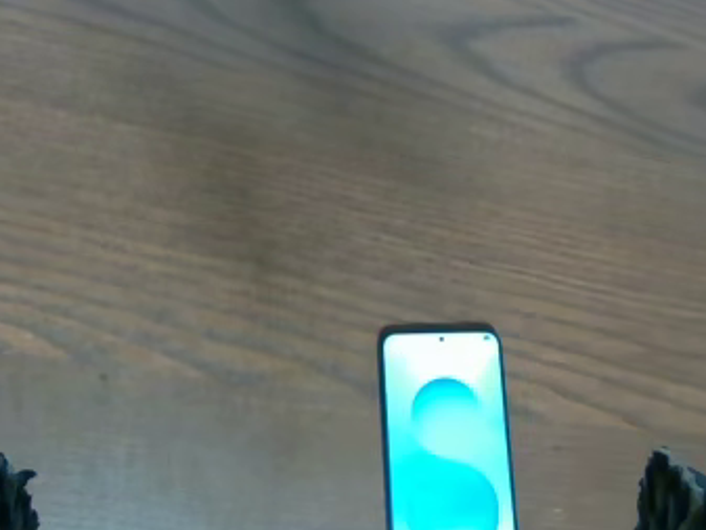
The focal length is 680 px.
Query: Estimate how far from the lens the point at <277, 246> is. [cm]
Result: 40.5 cm
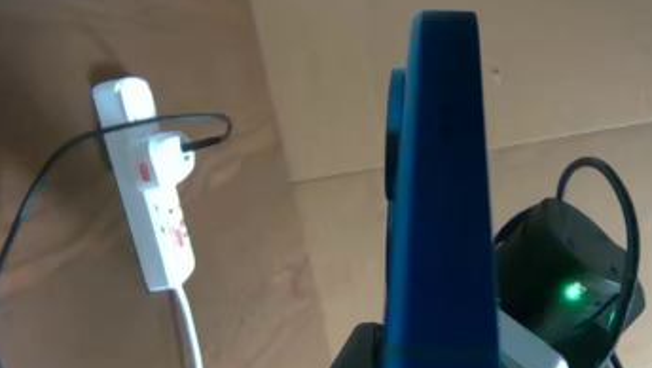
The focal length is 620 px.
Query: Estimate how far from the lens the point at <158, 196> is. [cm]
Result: 62.6 cm
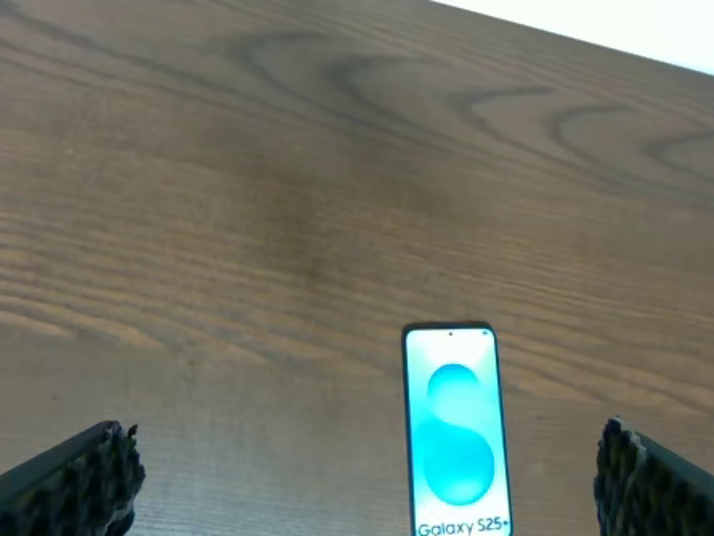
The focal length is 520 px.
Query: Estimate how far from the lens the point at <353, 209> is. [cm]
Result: 42.2 cm
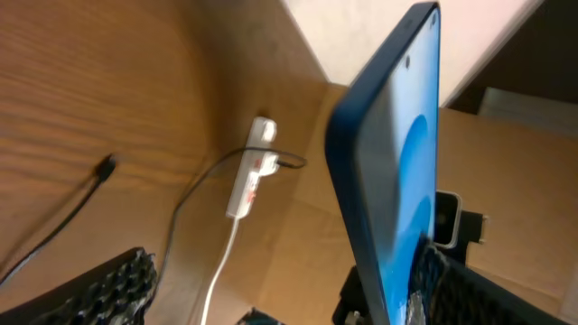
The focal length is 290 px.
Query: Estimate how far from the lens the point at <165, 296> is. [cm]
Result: 47.8 cm
